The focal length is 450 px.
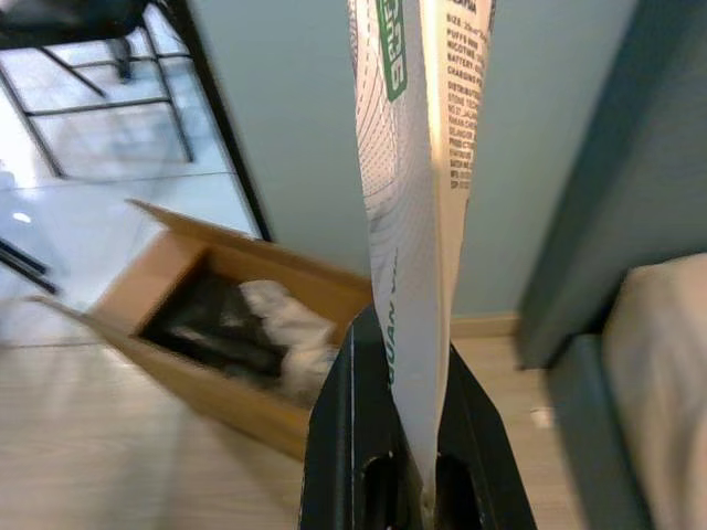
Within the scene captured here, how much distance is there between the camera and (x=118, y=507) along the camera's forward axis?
771 mm

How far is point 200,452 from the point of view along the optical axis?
810mm

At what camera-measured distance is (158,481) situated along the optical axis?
31.03 inches

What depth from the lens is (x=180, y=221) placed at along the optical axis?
610 mm

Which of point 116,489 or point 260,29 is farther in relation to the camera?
point 116,489

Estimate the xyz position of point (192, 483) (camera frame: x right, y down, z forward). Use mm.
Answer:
(-285, 392, 786)

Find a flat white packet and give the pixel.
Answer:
[425,166]

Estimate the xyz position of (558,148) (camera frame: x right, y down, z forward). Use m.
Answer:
(0.250, -0.137, 0.551)

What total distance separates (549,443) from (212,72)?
30.36 inches

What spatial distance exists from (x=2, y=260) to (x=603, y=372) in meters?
1.137

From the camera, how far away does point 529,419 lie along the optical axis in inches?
31.61

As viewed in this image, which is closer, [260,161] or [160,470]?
[260,161]

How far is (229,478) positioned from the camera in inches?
31.02

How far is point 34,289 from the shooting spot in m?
1.046

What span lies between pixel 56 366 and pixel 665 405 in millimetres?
1037

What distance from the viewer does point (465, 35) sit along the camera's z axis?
62mm

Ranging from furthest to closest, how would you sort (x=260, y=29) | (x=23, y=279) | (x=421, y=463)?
(x=23, y=279)
(x=260, y=29)
(x=421, y=463)

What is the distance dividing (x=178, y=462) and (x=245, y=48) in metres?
0.709
